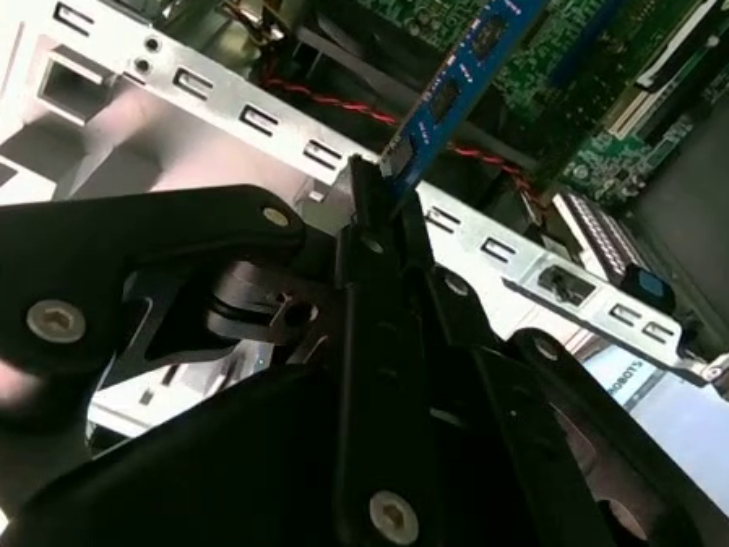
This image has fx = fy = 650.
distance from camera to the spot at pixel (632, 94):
28.0 cm
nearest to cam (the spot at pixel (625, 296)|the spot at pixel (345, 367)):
the spot at pixel (345, 367)
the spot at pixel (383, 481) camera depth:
7.1 cm
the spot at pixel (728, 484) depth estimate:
49.8 cm
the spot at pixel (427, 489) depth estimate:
7.3 cm
